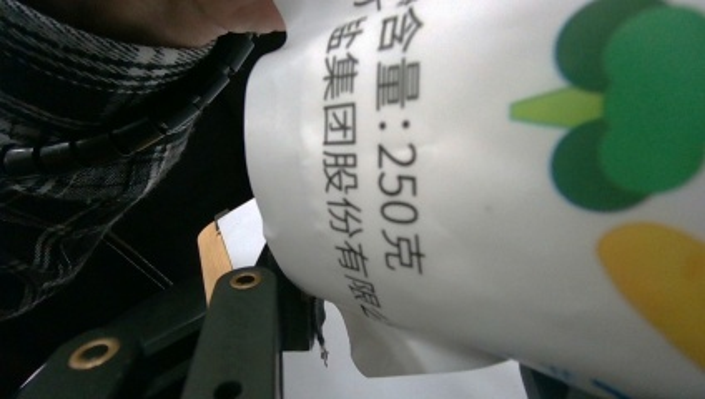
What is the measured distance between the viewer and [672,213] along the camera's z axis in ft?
0.131

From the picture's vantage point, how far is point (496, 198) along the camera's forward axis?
0.049m

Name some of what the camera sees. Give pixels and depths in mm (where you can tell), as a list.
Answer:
- printed white wall (499, 167): 49 mm
- plaid sleeve (75, 125)

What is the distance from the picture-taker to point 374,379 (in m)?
0.198

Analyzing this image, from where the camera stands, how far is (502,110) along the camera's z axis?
4.8 centimetres

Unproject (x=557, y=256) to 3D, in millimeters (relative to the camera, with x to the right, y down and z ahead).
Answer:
(27, 7, 47)

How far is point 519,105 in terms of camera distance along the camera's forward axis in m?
0.046

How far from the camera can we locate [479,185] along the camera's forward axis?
0.166ft

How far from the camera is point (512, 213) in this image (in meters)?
0.049

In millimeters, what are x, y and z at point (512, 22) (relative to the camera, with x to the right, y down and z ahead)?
(21, -23, 46)

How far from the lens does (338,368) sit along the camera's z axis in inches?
8.32

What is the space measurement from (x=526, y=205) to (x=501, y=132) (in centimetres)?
1.0
